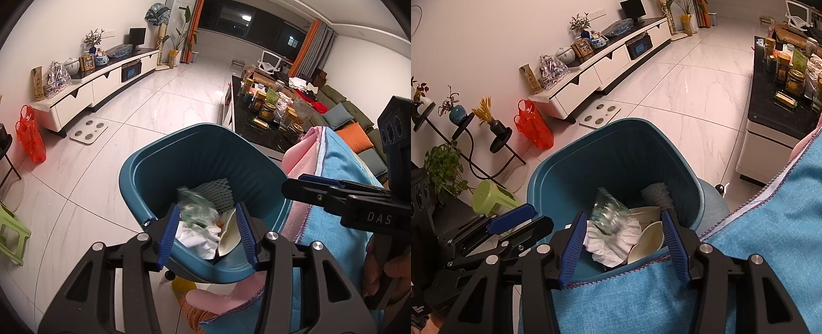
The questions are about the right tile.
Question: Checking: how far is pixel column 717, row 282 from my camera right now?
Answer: 2.0 in

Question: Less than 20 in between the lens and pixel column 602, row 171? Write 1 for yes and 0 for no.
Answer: 1

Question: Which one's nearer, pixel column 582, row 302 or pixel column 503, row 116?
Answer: pixel column 582, row 302

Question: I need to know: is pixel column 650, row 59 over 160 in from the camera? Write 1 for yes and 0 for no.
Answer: 0

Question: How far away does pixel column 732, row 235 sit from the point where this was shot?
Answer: 3.3 in

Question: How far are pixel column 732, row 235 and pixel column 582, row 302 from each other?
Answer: 3.9 in

